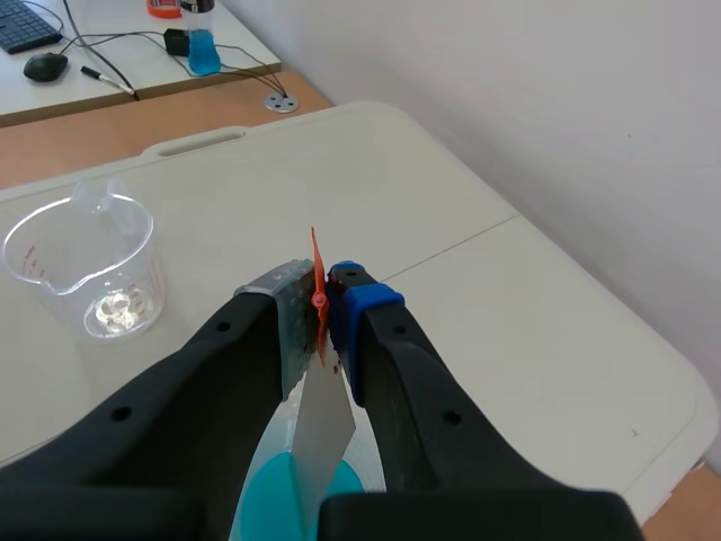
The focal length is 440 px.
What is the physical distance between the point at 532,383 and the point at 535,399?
1.4 centimetres

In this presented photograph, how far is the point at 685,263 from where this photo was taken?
0.517m

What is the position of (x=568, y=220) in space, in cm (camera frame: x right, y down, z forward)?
(28.7, -6.8, 62.5)

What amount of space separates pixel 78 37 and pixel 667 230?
1210 millimetres

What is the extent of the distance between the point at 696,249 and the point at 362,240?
38.8 cm

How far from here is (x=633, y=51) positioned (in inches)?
18.80

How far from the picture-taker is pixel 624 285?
1.943 ft

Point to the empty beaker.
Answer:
(87, 267)

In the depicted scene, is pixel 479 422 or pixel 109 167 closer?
pixel 479 422

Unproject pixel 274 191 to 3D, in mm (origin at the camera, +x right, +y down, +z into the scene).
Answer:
(-101, -84, 483)

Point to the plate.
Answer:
(321, 425)

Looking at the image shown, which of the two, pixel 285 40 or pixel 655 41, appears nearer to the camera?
pixel 655 41

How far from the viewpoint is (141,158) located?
475 millimetres

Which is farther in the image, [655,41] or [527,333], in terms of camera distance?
[655,41]

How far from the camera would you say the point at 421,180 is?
52.9 cm

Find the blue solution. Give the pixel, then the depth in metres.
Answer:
[269, 508], 0.276 metres

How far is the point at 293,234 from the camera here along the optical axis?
44.8 cm

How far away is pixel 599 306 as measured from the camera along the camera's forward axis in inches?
17.50

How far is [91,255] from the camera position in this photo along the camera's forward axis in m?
0.358

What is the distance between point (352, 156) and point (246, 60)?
658 millimetres
